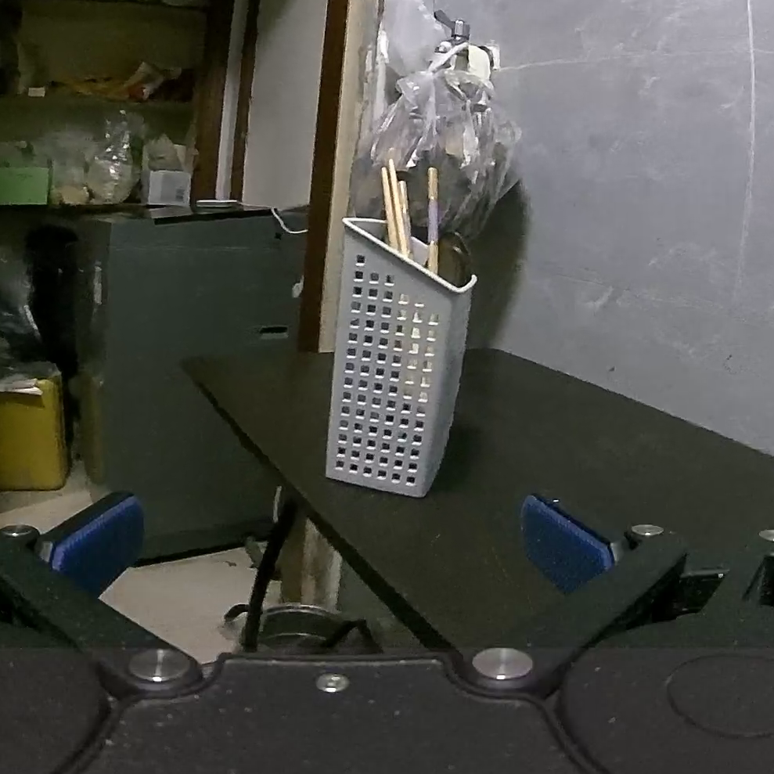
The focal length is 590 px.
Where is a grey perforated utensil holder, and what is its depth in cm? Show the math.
Pixel: (399, 363)
Edge pixels: (391, 492), (409, 259)
Apparent size = √((409 − 391)² + (492 − 259)²) = 234 px
Real size ≈ 15.4 cm
Distance = focal length × real size / apparent size = 590 × 15.4 / 234 = 38.8 cm
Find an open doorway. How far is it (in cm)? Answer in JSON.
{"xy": [138, 167], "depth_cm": 195.3}
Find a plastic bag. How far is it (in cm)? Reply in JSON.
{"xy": [444, 145], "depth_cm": 70.1}
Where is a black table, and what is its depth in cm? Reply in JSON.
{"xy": [599, 481], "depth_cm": 42.7}
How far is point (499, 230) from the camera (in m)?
0.859
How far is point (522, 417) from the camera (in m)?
0.562
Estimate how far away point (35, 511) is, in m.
1.537
